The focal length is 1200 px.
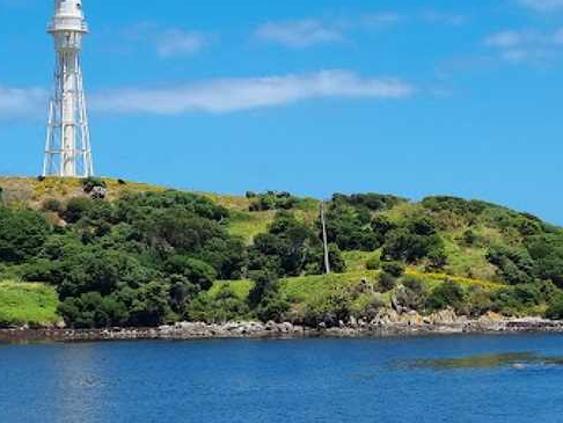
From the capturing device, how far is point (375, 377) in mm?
75092

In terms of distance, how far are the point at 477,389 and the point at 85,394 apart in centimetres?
2205

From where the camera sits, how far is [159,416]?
2363 inches

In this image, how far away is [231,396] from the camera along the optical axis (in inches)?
2655

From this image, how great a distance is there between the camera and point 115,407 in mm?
63287

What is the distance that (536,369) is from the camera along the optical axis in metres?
79.8

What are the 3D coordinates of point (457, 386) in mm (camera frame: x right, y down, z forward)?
(10107, 10059, 69554)

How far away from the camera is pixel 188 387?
236 ft

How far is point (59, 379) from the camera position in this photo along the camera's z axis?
7561 centimetres

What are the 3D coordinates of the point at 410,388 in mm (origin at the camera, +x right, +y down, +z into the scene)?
(7346, 10062, 68731)

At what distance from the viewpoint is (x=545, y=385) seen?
7027 centimetres

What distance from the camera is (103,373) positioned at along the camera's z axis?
260 ft

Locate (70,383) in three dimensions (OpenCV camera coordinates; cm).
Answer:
(-1281, 1037, 7371)
